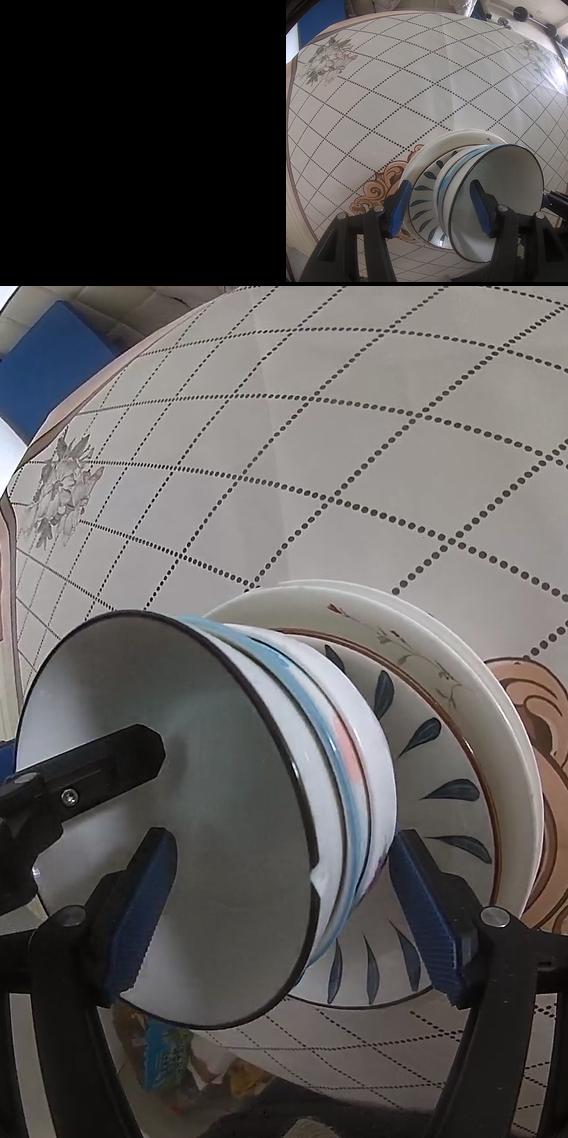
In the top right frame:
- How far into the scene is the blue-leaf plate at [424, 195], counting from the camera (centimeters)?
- about 17.3 cm
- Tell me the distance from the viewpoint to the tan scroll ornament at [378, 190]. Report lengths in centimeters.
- about 20.4 cm
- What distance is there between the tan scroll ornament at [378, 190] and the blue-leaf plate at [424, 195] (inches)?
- about 3.4 in
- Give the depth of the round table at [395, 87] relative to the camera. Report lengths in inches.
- about 7.9 in
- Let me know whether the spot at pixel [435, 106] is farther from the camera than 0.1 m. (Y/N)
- Y
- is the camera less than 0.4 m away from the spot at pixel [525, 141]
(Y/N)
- Y
